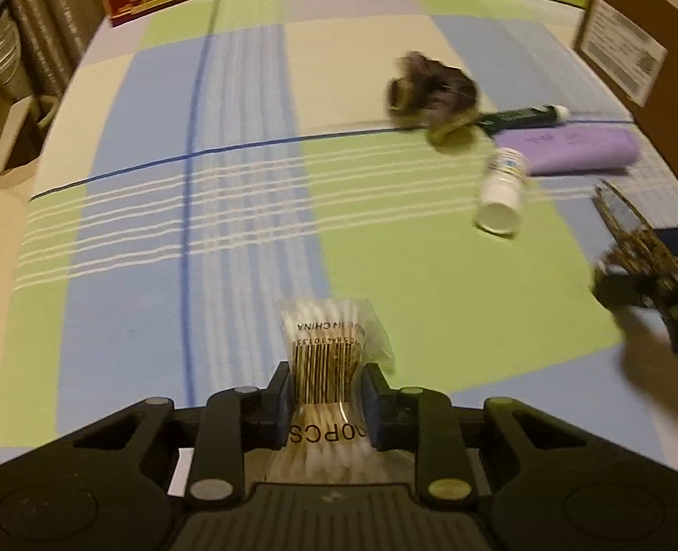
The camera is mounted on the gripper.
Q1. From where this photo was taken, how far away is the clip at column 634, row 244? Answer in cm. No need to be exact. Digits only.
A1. 18

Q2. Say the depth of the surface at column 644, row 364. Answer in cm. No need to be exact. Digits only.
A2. 17

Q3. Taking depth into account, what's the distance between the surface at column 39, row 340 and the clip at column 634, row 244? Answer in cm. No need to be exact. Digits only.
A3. 33

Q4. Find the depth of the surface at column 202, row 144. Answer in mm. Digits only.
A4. 247

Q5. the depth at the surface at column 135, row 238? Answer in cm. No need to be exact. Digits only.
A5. 21

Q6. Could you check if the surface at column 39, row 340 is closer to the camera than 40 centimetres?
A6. yes

